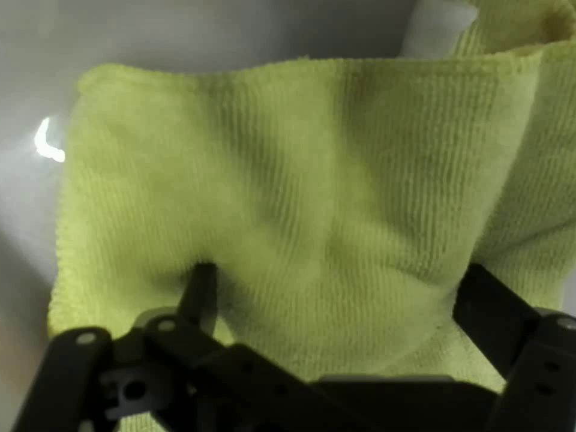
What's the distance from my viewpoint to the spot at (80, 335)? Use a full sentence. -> The range from the camera to the spot at (80, 335) is 4.0in.
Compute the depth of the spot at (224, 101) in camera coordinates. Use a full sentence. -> The spot at (224, 101) has a depth from the camera of 4.8in.
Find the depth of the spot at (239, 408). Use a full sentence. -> The depth of the spot at (239, 408) is 3.3in.
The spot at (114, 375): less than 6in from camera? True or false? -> true
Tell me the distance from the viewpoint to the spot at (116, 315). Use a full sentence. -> The distance from the camera to the spot at (116, 315) is 5.8in.
